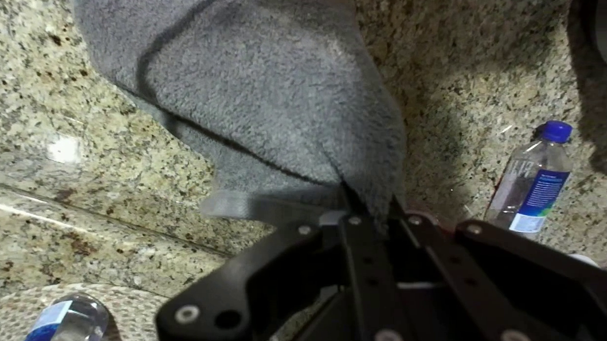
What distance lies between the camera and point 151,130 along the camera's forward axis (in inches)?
18.34

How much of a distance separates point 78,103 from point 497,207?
0.611m

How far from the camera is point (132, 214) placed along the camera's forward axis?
0.459m

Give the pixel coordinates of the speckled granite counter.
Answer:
(45,157)

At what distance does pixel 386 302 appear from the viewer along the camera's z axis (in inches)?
3.14

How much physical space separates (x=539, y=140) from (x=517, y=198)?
0.287ft

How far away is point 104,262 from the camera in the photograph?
417 mm

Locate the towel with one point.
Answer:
(261,88)

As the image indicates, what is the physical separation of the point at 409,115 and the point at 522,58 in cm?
16.0

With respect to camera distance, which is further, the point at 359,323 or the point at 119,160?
the point at 119,160

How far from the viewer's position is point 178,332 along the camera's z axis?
3.07 inches

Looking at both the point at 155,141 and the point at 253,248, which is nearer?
the point at 253,248

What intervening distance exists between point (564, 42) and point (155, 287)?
607mm

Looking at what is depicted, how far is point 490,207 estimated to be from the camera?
0.582 metres

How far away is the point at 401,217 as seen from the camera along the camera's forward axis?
0.438 ft

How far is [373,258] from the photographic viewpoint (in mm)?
98

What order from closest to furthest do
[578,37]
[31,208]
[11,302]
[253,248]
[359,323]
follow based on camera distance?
[359,323]
[253,248]
[31,208]
[11,302]
[578,37]

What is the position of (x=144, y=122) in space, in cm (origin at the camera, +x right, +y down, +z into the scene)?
(-20.3, -6.2, 45.9)

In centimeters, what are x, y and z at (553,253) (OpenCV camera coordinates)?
(7.6, 2.5, 10.9)
